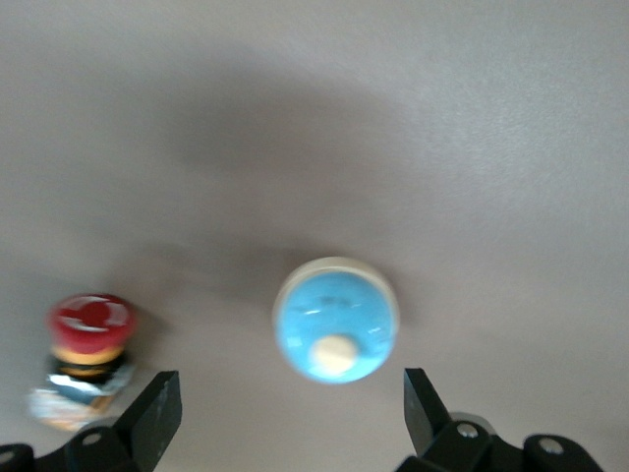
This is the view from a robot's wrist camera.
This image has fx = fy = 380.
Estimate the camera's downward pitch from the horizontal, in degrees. 71
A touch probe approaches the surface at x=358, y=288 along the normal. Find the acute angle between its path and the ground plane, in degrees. 19
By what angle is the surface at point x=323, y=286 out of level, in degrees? 68
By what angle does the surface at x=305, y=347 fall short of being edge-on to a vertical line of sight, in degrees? 68
